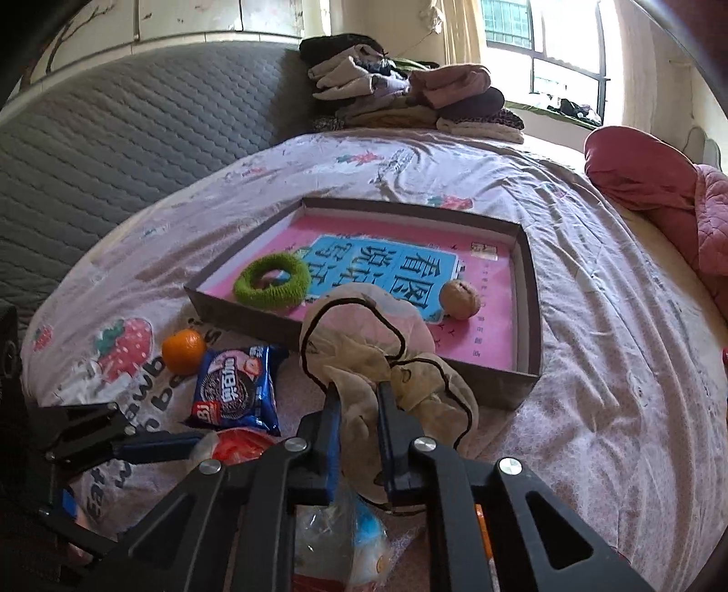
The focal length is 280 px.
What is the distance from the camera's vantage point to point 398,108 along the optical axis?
1.006m

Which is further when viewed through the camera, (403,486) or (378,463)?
(378,463)

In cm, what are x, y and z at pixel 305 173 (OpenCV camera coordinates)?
(-12.0, -31.3, 53.6)

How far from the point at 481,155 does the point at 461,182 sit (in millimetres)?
236

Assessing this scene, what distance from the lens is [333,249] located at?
0.310 m

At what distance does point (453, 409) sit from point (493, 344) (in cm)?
9.8

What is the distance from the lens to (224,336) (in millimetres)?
227

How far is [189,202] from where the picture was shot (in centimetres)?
50.0

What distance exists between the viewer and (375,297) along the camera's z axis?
120mm

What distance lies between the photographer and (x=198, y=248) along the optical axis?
13.69 inches

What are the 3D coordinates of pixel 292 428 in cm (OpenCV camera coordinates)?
(-4.2, 6.8, 16.1)

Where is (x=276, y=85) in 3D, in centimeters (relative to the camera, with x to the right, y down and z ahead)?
(-37.8, -103.8, 87.9)

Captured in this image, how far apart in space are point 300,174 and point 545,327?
0.541 meters

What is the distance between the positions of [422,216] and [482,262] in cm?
10.4

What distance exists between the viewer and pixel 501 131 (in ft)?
2.813

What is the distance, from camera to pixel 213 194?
0.525 meters

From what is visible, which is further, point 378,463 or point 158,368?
point 158,368

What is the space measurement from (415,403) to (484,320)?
0.126 meters

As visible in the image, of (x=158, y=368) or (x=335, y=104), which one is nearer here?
(x=158, y=368)

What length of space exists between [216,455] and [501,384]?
0.536 feet

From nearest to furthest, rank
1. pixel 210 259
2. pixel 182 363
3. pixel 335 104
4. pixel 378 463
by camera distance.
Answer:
pixel 378 463 → pixel 182 363 → pixel 210 259 → pixel 335 104

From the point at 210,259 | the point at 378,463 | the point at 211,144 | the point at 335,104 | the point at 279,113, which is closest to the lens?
the point at 378,463

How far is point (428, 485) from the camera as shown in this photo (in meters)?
0.065
